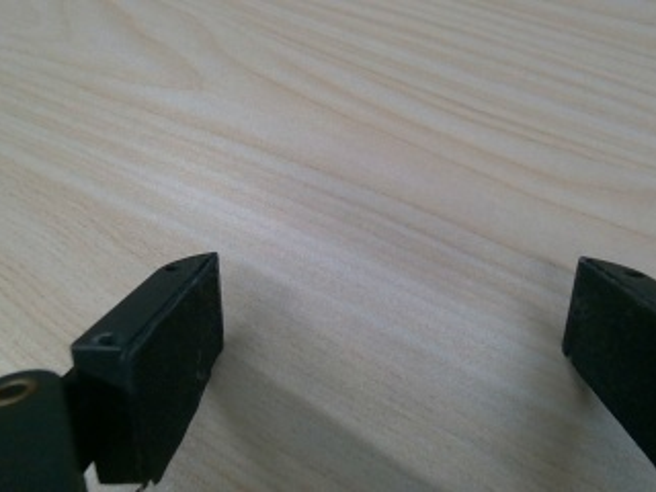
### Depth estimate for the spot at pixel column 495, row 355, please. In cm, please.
The depth is 10.1 centimeters.

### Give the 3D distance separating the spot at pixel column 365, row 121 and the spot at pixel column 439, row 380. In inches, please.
I'd say 3.1 inches.

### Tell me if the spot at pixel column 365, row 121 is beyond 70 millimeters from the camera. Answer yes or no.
yes

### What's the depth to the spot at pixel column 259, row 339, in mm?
Looks like 105 millimeters.

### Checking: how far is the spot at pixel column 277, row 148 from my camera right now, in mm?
133 millimeters or so.

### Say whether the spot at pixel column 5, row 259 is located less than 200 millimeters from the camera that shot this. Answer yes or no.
yes

